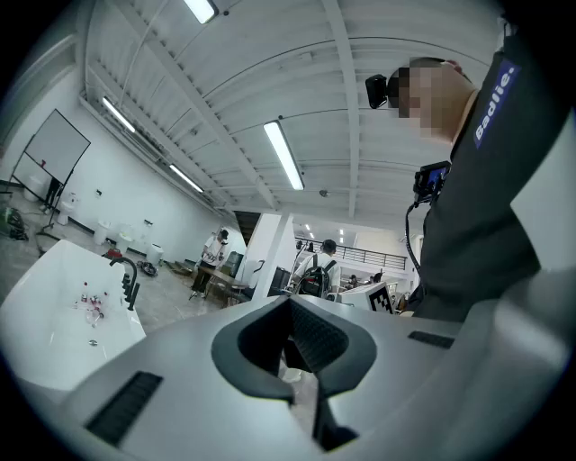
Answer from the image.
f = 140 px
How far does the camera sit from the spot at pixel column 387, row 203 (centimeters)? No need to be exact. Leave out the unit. 236
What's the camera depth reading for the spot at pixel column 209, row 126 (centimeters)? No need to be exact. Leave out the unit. 167
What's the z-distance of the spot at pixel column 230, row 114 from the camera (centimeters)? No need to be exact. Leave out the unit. 163
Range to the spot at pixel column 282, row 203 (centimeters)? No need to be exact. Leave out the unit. 379
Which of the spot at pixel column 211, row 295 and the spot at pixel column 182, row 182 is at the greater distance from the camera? spot at pixel column 182, row 182
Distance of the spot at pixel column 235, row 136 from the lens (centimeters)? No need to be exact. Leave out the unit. 204
